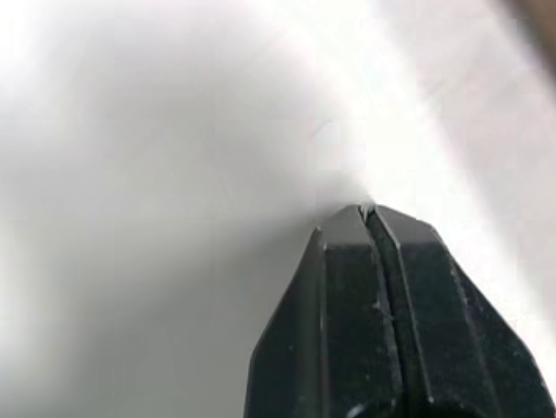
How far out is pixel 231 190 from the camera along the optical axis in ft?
0.329

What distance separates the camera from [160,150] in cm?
10.0

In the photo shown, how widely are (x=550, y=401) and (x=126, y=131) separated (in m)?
0.072

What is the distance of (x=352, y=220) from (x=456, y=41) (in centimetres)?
4.8

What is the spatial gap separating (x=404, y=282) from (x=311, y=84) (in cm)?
4.8

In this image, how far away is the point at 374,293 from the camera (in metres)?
0.069

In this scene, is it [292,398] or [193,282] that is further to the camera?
[193,282]

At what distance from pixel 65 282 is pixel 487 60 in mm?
83

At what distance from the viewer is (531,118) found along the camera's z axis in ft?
0.369

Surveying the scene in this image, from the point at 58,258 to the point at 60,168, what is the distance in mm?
14

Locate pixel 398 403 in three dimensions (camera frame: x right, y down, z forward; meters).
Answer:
(0.012, 0.019, 0.060)

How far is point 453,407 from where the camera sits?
0.193 feet

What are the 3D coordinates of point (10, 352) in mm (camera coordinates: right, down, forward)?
(-38, 21, 91)

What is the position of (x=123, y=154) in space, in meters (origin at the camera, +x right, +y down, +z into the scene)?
(-0.024, -0.009, 0.099)

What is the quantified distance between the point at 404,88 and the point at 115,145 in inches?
2.00

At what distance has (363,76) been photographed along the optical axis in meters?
0.109

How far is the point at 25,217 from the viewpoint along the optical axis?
9.6 cm

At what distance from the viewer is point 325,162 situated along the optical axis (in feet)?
0.342

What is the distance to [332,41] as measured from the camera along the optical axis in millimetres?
109

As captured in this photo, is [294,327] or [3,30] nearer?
[294,327]
